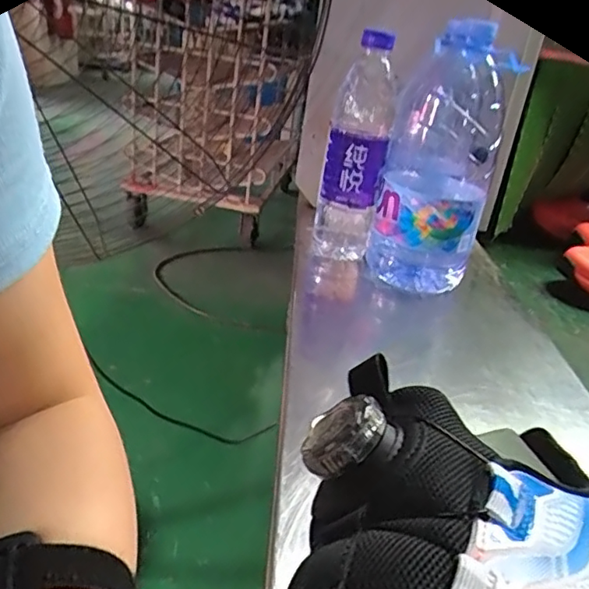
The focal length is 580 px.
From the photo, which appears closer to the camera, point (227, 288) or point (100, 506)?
point (100, 506)

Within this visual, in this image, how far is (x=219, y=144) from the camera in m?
2.22

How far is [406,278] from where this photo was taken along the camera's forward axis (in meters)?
0.58

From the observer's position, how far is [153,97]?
225.5cm

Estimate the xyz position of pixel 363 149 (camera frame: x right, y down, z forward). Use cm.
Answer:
(6.6, -14.0, 55.3)

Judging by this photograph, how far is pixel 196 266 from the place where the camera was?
2191mm

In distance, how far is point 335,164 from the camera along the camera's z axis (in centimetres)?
58.0

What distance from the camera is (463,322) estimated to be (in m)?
0.55

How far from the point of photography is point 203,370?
182.0 centimetres

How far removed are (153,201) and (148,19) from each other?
27.12 inches

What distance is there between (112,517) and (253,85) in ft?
6.78

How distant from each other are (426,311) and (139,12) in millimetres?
2053

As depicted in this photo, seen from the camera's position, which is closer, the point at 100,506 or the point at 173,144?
the point at 100,506

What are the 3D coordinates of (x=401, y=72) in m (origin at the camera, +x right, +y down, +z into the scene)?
(0.111, -0.229, 0.594)

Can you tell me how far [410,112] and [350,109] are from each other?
59 mm

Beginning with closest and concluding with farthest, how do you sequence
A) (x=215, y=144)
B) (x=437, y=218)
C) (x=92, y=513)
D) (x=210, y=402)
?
1. (x=92, y=513)
2. (x=437, y=218)
3. (x=210, y=402)
4. (x=215, y=144)

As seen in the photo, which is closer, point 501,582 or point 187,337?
point 501,582

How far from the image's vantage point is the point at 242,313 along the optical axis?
1894 mm

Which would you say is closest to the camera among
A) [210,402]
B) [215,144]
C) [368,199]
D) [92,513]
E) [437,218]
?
[92,513]

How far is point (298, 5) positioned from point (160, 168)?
0.91 metres

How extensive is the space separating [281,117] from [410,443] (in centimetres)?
266.8

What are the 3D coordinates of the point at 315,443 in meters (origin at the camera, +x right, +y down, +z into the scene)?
(0.006, 0.046, 0.176)

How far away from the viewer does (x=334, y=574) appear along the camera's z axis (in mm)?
137
